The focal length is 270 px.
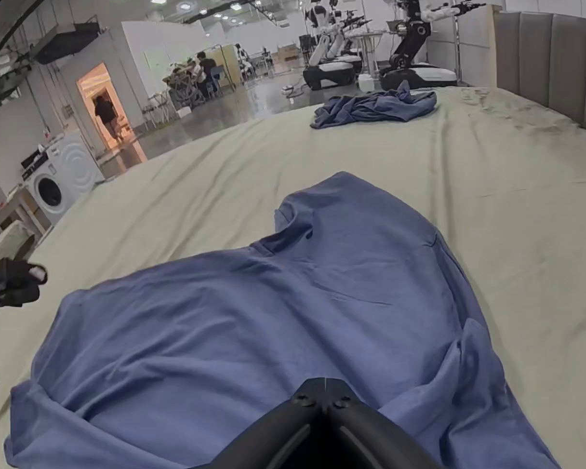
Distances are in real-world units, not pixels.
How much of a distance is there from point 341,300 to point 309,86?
13.789 ft

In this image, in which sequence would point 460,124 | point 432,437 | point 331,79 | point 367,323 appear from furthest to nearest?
point 331,79, point 460,124, point 367,323, point 432,437

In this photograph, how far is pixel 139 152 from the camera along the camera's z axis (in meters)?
4.333

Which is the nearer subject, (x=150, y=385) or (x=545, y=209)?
(x=150, y=385)

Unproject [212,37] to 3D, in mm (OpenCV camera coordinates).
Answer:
(-2252, -5271, 6031)

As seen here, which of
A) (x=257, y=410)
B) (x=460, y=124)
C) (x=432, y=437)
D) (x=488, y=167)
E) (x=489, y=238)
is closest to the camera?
(x=432, y=437)

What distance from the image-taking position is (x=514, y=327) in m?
0.180

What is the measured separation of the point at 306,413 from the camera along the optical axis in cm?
7.7

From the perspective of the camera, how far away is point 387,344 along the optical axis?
20.3 centimetres

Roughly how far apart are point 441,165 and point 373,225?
0.703 ft

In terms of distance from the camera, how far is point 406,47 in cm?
202.2

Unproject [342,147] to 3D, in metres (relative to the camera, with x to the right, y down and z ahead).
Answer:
(0.102, -0.187, 0.562)

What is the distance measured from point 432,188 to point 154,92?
25.645 ft

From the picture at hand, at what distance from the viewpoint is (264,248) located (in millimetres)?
326

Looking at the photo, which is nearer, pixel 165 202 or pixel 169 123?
pixel 165 202

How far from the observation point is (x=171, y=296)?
309 mm

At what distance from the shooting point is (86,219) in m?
0.757

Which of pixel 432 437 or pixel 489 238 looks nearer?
pixel 432 437

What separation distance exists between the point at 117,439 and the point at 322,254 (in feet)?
0.942

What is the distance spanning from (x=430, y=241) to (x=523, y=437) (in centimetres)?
21.2

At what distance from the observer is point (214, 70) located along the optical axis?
240.30 inches

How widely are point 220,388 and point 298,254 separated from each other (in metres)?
0.167

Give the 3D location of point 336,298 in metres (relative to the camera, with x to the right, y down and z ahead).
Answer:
(0.040, 0.060, 0.251)
